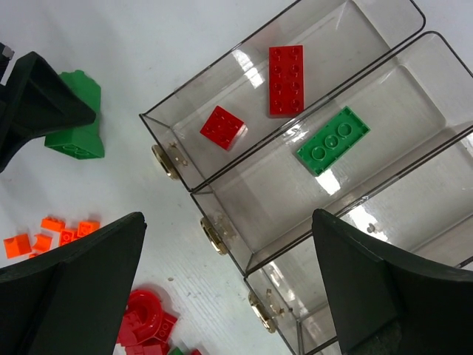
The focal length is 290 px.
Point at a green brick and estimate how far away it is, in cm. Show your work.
Position in the image: (345, 129)
Opposite edges: (306, 165), (358, 117)
Size in pixels = sqrt((358 - 306)**2 + (165 - 117)**2) = 71 px
Real size ~ 6.5 cm
Depth = focal length * real size / size in pixels = 290 * 6.5 / 71 = 26.5 cm
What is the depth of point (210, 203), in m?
0.270
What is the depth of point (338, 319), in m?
0.113
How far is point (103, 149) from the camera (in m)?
0.318
